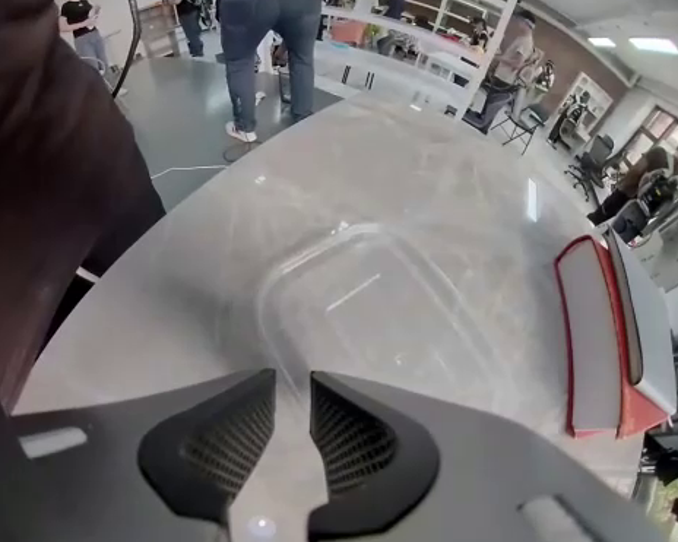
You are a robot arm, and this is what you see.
- Pixel (425, 81) — depth? Use a full sentence.
- The distance between the lens and pixel (425, 81) is 1.47 meters.
- Does pixel (200, 130) appear closer to the camera than pixel (363, 85) in this picture? True or false?
- true
- Tell me the distance between the camera and pixel (216, 121). Use a full sentence.
- Pixel (216, 121) lies at roughly 1.22 meters from the camera.
- What's the camera's distance to pixel (178, 139)? Use a full sentence.
- Pixel (178, 139) has a depth from the camera of 1.10 meters.
- Please tell me the depth of pixel (351, 91) as seen from the camera. Use a full sentence.
- Pixel (351, 91) sits 1.88 meters from the camera.
- How far away from the viewer does pixel (478, 121) sit? Use a full sentence.
- From the viewpoint of this photo, pixel (478, 121) is 1.89 meters away.
- Tell me how far it is between pixel (425, 81) and pixel (363, 85). Use a full sentence.
- A straight line from pixel (425, 81) to pixel (363, 85) would be 1.24 meters long.
